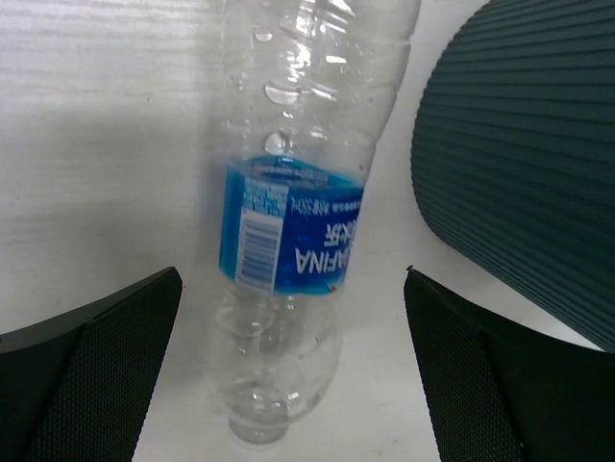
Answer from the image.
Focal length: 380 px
Q: Work out how much farther point <578, 337> lies from the camera than point <358, 79> does. Measure in cm. No need to be exact.
A: 20
Q: I want to know how far the bottle at <288, 231> is from the camera. Measure in cm. No need to be exact.
A: 13
Q: How far is point <241, 231> from where the picture was taken (cm)? No need to be exact.
A: 14
Q: Measure how far the bottle at <288, 231> and point <358, 79> are from each other. Measure in cm. No need to be exact.
A: 10
Q: What's the distance from my viewpoint to point <25, 20> (cm)? No need to be exact.
A: 13
Q: the depth at point <268, 449> (cm)? No need to be exact.
A: 26
